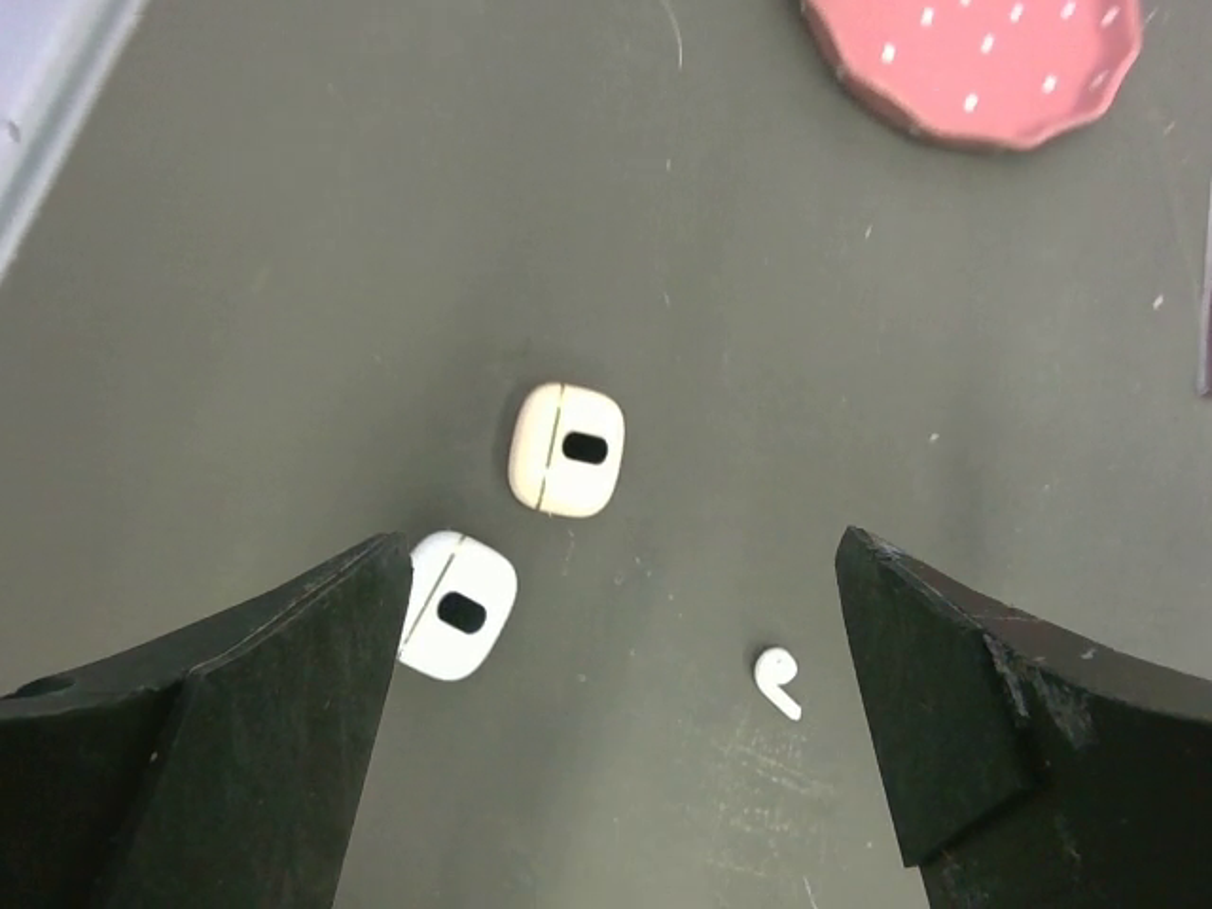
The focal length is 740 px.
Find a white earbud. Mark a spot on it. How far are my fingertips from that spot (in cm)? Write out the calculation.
Where the fingertips would meet: at (620, 551), depth ≈ 14.9 cm
White earbud: at (777, 667), depth ≈ 31.3 cm
Ahead = object depth − fingertip depth = 31.3 − 14.9 = 16.4 cm
Right of the fingertips ≈ 6.8 cm
Down from the fingertips ≈ 7.1 cm
Straight-line distance = √(ahead² + right² + down²) = √(16.4² + 6.8² + 7.1²) = 19.1 cm
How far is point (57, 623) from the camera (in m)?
0.276
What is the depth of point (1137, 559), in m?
0.362
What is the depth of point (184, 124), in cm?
31.6
